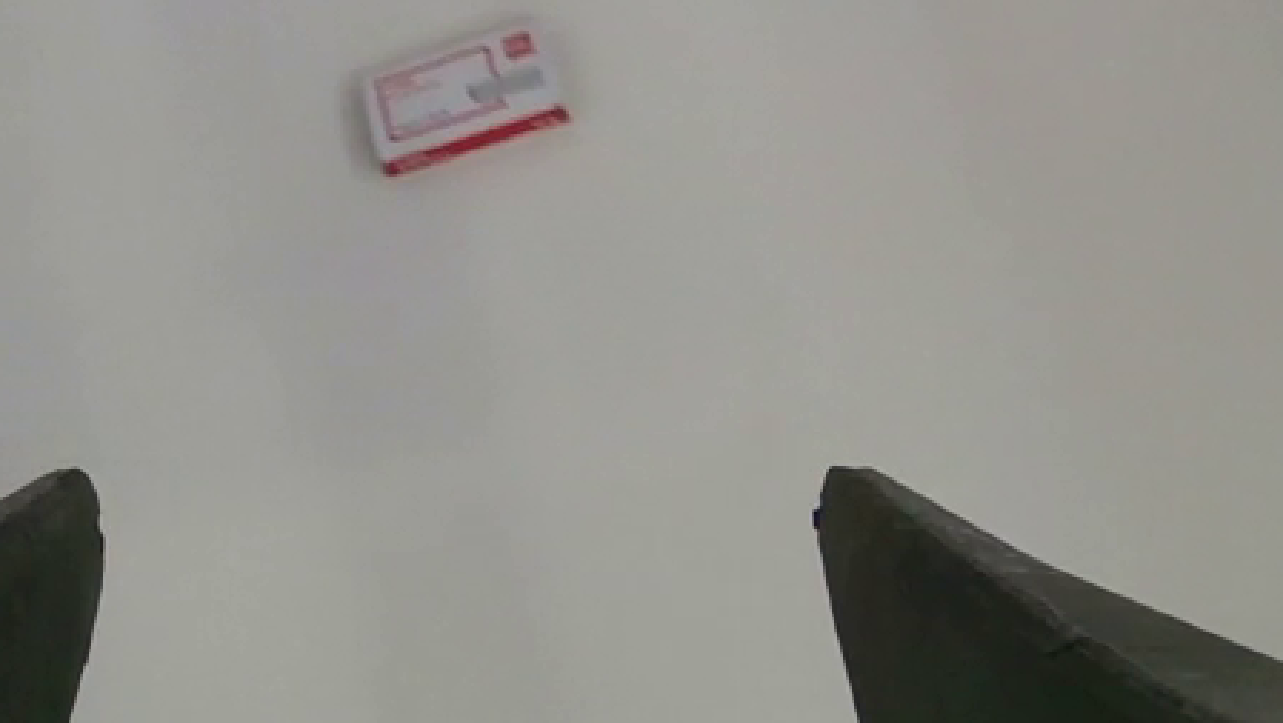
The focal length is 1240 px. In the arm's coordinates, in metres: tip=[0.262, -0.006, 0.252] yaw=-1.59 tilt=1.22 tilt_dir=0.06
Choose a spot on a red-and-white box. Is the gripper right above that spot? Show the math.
Red-and-white box: at (470, 98)
Going straight down, the gripper lands at: (649, 658)
Gap right in the picture: about -0.052 m
Gap up in the picture: about 0.191 m
Picture right, in the arm's axes = (cos(yaw), sin(yaw)) = (cos(-1.59), sin(-1.59)) = (-0.019, -1.000)
Picture up, in the arm's axes = (-sin(yaw), cos(yaw)) = (1.000, -0.019)
Move = gap right * picture right + gap up * picture up = -0.052 * (-0.019, -1.000) + 0.191 * (1.000, -0.019) = (0.192, 0.048) m
Target = tip + move = (0.262, -0.006) + (0.192, 0.048) = (0.454, 0.042) m
Distance to move = sqrt(0.192^2 + 0.048^2) = 0.198 m
Lined up (within 0.02 m)? 0.198 >= 0.02, so no
